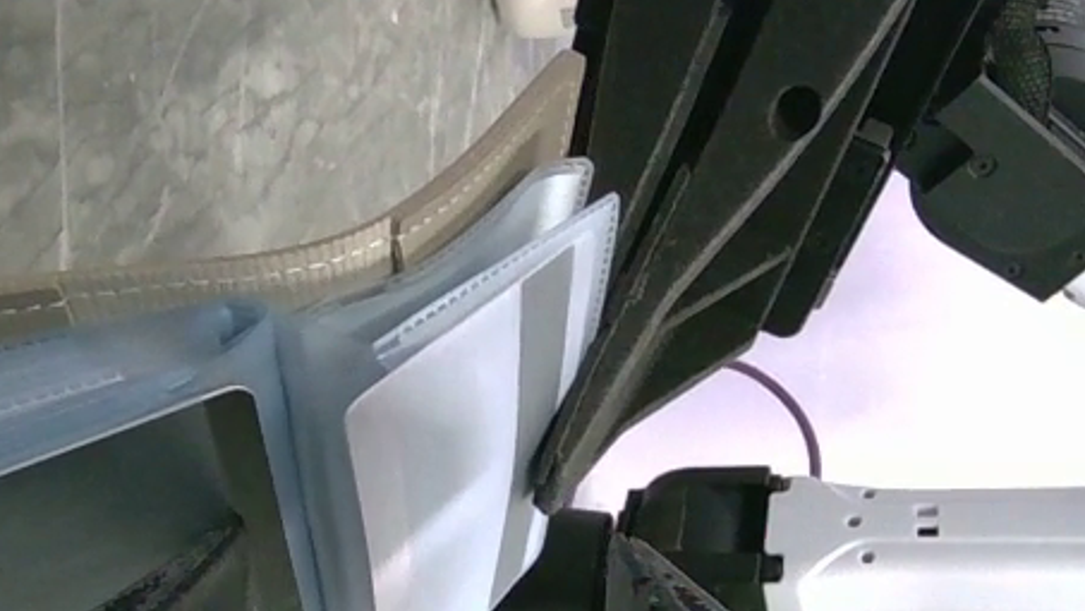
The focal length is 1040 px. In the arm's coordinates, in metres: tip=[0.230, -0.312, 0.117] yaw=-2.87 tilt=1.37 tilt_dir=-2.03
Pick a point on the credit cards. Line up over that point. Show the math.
Credit cards: pixel (444, 478)
Spot straight below the gripper: (339, 545)
Gap right in the picture ~ 0.008 m
Gap up in the picture ~ 0.009 m
Picture right, in the arm's axes = (cos(yaw), sin(yaw)) = (cos(-2.87), sin(-2.87)) = (-0.963, -0.268)
Picture up, in the arm's axes = (-sin(yaw), cos(yaw)) = (0.268, -0.963)
Move = gap right * picture right + gap up * picture up = 0.008 * (-0.963, -0.268) + 0.009 * (0.268, -0.963) = (-0.005, -0.011) m
New position = tip + move = (0.230, -0.312) + (-0.005, -0.011) = (0.225, -0.323) m
Distance to move = sqrt((-0.005)**2 + (-0.011)**2) = 0.012 m
Already lined up (within 0.02 m)? 0.012 < 0.02, so yes
